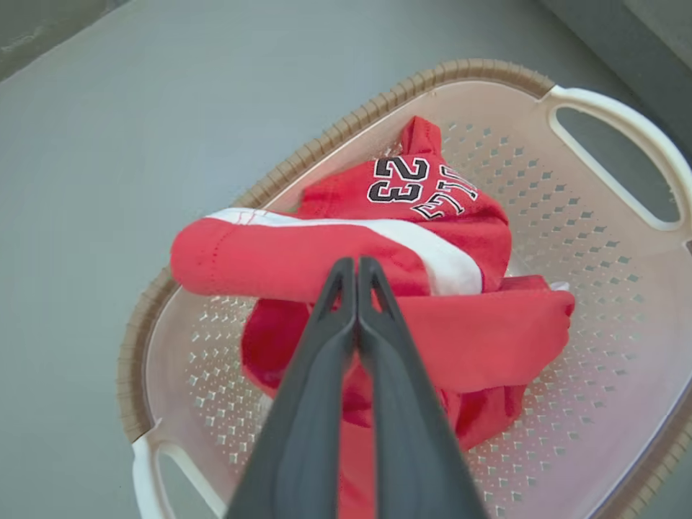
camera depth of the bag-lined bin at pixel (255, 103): Not in frame.
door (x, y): Not in view.
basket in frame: Yes.
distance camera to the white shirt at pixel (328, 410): White shirt not visible.
